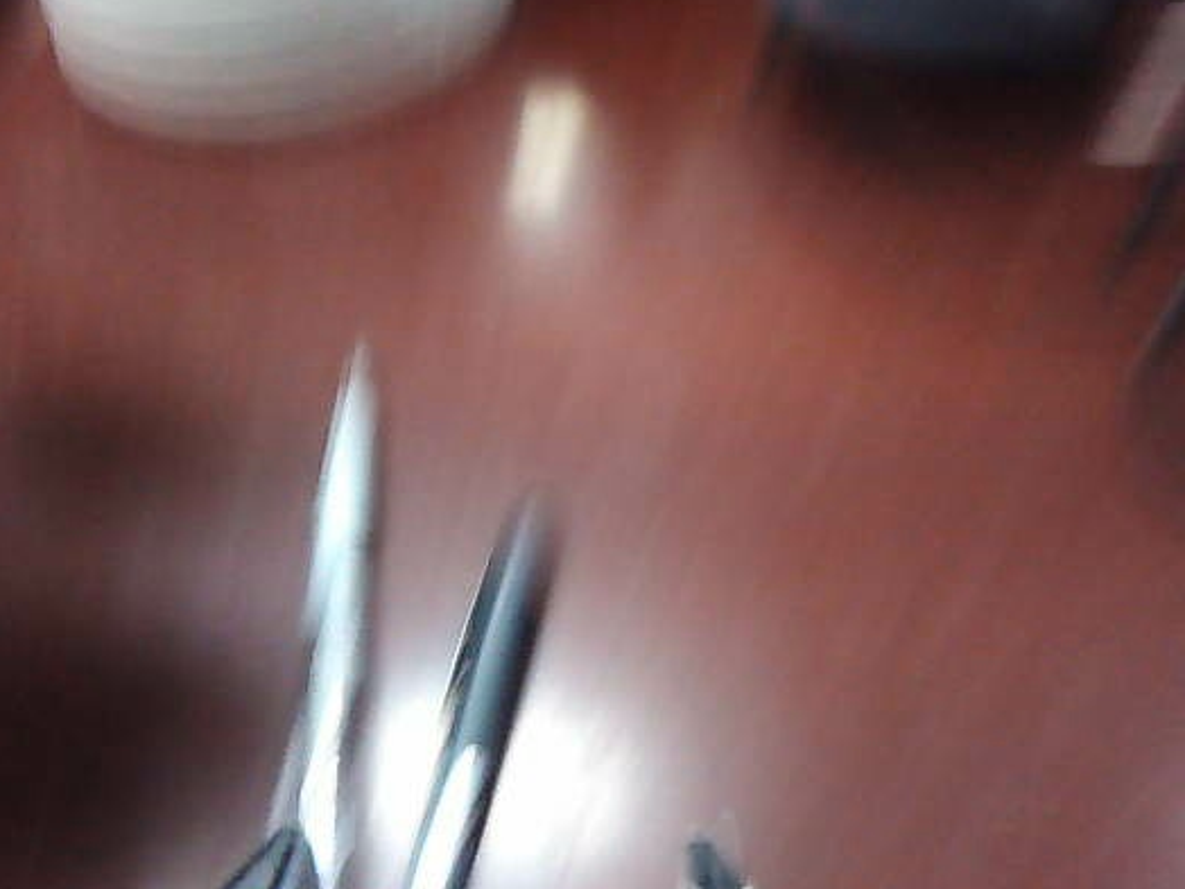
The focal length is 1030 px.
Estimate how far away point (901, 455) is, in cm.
25.1
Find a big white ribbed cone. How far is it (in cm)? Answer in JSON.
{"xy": [267, 7], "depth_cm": 31.1}
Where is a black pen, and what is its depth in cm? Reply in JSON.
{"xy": [494, 663], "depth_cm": 22.5}
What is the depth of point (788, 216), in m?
0.297
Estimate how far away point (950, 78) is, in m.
0.323
